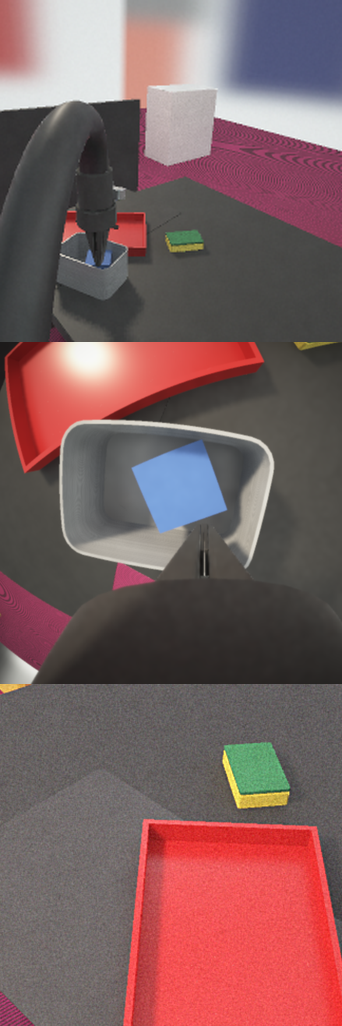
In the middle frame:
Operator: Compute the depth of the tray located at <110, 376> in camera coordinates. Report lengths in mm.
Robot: 172 mm
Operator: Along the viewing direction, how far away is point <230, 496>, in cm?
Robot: 19.4 cm
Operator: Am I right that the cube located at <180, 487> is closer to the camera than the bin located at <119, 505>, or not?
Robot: Yes
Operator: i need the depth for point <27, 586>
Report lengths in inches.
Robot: 11.4 in
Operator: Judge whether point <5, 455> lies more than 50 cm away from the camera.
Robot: No
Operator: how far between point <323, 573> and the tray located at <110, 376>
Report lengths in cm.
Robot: 36.9 cm
